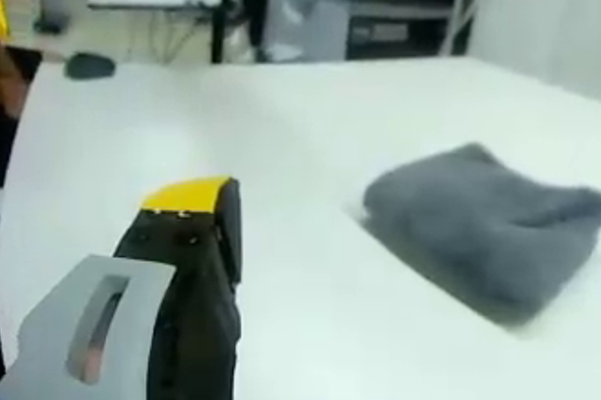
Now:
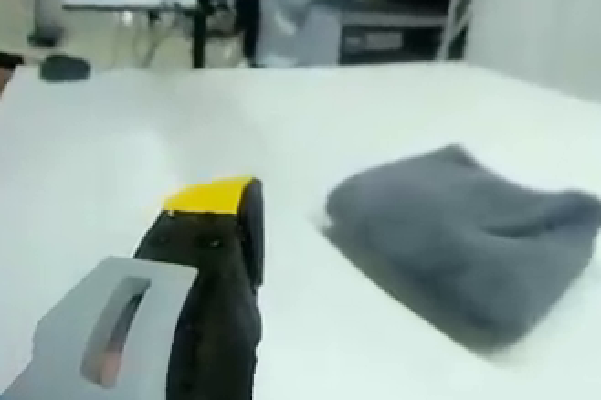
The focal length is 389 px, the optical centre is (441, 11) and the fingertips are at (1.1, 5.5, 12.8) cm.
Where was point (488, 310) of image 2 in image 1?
[511, 289]
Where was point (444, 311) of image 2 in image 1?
[475, 291]
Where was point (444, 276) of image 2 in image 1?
[474, 261]
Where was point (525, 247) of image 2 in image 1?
[541, 236]
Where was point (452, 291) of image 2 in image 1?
[481, 273]
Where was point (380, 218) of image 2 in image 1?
[418, 210]
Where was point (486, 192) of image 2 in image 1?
[508, 188]
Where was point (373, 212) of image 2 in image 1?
[411, 205]
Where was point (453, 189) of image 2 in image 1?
[479, 184]
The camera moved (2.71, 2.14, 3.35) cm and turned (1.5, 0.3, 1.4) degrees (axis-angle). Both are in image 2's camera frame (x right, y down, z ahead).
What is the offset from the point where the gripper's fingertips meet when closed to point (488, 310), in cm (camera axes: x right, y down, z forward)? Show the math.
Same point in image 1: (511, 289)
Lens distortion: too large to triangulate
Estimated depth ≈ 19.0 cm
Right of the camera ≈ 3.0 cm
Down from the camera ≈ 18.9 cm
From the fingertips = (right, down, depth) - fingertips = (3.0, 18.9, 19.0) - (1.1, 5.5, 12.8) = (1.9, 13.4, 6.2) cm
Between the fingers? no
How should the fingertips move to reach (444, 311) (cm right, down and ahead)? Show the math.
Same point in image 1: (475, 291)
Lens distortion: too large to triangulate
Estimated depth ≈ 20.5 cm
Right of the camera ≈ 0.2 cm
Down from the camera ≈ 20.3 cm
From the fingertips = (right, down, depth) - fingertips = (0.2, 20.3, 20.5) - (1.1, 5.5, 12.8) = (-0.9, 14.8, 7.7) cm
Between the fingers? no
